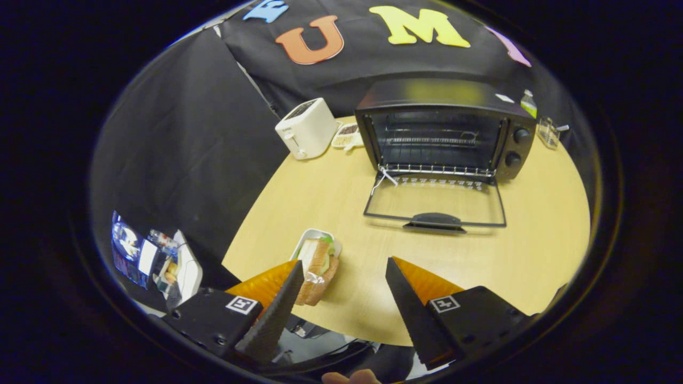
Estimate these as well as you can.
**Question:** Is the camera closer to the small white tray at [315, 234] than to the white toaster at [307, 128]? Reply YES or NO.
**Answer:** YES.

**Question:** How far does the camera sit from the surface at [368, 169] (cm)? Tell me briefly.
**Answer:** I'd say 44.3 cm.

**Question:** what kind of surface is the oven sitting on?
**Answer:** a light wooden table

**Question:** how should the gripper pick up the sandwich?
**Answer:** gently, without squashing it

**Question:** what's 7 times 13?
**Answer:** 7 times 13 is 91.

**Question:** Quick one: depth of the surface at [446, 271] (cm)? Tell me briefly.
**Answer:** Its depth is about 21.8 cm.

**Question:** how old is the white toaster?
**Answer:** i can't tell its age from a photo.

